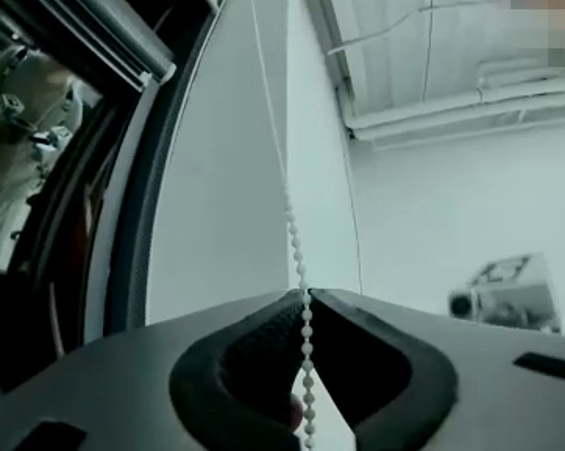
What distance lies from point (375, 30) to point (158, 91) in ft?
4.618

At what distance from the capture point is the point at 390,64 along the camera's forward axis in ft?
4.337

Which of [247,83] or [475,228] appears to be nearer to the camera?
[247,83]

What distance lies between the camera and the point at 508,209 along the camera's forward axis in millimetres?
1339

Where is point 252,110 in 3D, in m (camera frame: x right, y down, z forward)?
(-0.052, -0.183, 0.350)

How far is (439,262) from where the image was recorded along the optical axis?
57.56 inches

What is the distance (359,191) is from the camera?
1781mm

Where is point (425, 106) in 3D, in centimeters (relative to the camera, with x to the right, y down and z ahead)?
(95.4, -76.6, 127.8)

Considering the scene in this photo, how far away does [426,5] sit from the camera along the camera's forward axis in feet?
2.795

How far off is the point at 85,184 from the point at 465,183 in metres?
2.110

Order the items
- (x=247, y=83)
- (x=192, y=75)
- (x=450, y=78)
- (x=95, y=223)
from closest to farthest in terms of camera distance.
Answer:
(x=95, y=223) < (x=247, y=83) < (x=192, y=75) < (x=450, y=78)

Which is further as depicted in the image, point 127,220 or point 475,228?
point 475,228

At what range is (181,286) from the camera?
32.5 centimetres

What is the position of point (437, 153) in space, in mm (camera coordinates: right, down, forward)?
(1258, -545, 1618)

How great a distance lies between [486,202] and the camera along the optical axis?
1.413 metres

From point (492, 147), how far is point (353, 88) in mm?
1313

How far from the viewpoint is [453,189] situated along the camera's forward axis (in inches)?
60.02

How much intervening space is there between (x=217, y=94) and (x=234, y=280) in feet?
1.104

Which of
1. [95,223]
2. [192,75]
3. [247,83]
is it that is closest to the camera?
[95,223]

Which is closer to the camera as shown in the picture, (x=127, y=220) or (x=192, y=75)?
(x=127, y=220)

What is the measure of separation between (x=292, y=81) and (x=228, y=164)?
188 mm

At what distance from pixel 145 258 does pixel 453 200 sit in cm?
189.0

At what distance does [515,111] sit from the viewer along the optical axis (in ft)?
4.178
